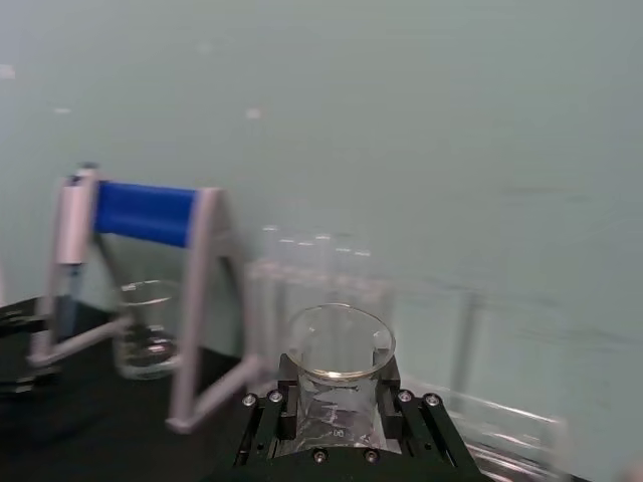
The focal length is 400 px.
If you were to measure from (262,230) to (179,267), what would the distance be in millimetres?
183

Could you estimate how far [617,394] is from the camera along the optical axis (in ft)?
1.19

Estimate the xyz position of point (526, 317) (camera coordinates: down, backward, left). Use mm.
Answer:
(76, -388, -205)

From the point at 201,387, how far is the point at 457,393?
32.9 cm

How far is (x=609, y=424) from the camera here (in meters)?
0.37

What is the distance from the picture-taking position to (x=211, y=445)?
42.8 centimetres

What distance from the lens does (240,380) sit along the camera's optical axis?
0.53m

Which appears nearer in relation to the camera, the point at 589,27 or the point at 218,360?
the point at 589,27

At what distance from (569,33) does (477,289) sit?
0.24 m

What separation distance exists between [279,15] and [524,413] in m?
0.51

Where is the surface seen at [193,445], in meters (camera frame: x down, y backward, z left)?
(0.223, -0.428, 0.137)

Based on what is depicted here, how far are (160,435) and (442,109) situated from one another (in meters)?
0.46

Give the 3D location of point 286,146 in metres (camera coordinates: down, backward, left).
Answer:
(-0.116, -0.480, 0.039)

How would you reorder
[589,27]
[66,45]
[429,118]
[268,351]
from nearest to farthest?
[589,27] → [429,118] → [268,351] → [66,45]

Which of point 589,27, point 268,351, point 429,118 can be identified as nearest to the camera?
point 589,27

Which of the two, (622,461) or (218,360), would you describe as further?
(218,360)

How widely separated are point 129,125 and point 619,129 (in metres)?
0.62

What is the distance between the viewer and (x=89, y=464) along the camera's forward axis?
39.8 centimetres

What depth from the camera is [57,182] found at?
0.73 meters

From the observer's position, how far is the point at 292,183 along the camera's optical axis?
48.9cm

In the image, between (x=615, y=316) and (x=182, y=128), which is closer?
(x=615, y=316)

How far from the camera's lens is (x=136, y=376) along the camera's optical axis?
0.54 metres

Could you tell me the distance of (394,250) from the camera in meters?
0.44
